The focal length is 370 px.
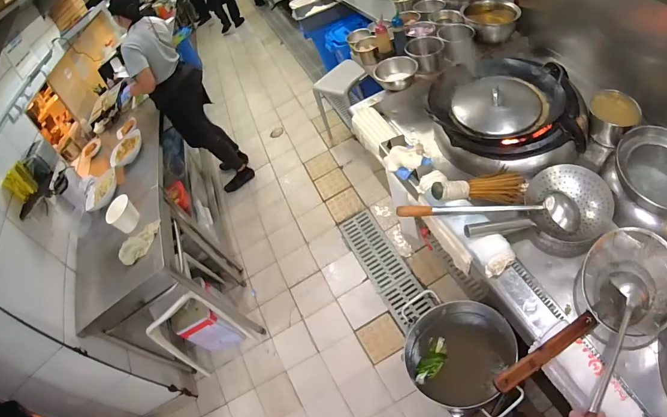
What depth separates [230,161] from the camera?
2.368m

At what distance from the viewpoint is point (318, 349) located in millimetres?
1656

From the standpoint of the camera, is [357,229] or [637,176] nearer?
[637,176]

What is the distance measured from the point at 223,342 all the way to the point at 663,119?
87.30 inches

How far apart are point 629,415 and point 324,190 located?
1904 millimetres

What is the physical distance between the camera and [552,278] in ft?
2.698

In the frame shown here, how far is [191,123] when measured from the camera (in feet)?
7.371

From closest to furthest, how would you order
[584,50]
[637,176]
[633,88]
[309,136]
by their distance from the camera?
[637,176], [633,88], [584,50], [309,136]

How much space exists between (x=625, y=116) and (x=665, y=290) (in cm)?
58.9

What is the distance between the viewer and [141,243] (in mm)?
1281

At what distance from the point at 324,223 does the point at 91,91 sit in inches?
86.32

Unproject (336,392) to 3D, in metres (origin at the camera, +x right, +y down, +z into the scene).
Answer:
(-0.025, 0.811, 1.498)

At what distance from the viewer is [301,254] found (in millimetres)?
2009

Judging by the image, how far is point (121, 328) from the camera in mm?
1441

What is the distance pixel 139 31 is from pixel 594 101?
6.660 ft

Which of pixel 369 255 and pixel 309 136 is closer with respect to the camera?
pixel 369 255

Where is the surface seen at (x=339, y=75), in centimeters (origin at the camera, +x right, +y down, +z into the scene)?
(1.2, -78.0, 208.6)

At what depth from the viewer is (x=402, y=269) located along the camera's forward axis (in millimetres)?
1763

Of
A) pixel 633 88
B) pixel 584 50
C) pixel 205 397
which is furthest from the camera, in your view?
pixel 205 397

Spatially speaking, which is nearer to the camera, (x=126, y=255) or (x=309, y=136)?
(x=126, y=255)

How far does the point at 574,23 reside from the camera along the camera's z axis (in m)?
1.124

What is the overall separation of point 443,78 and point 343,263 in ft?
3.644

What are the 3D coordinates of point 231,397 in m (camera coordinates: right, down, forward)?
(-0.564, 0.927, 1.649)
